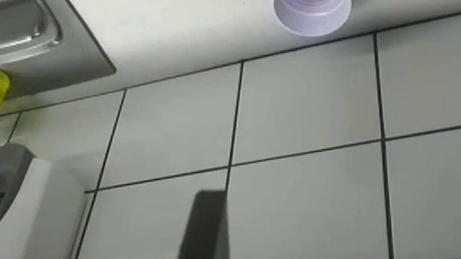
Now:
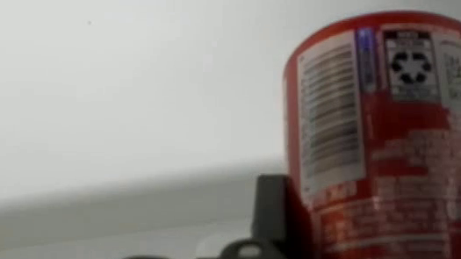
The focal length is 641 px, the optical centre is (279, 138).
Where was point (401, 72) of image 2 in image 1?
out of view
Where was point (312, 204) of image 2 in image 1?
out of view
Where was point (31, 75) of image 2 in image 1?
out of view
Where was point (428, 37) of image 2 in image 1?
out of view
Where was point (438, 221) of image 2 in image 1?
out of view
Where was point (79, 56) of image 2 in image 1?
out of view
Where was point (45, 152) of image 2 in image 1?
out of view
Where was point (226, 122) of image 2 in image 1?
out of view
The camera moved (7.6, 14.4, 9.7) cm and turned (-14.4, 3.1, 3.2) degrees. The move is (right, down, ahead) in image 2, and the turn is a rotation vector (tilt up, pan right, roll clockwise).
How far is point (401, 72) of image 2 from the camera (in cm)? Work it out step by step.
Same point in image 1: out of view, so can't triangulate
Depth ≈ 14.6 cm
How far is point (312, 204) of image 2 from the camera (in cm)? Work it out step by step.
Same point in image 1: out of view, so can't triangulate
Depth ≈ 14.3 cm
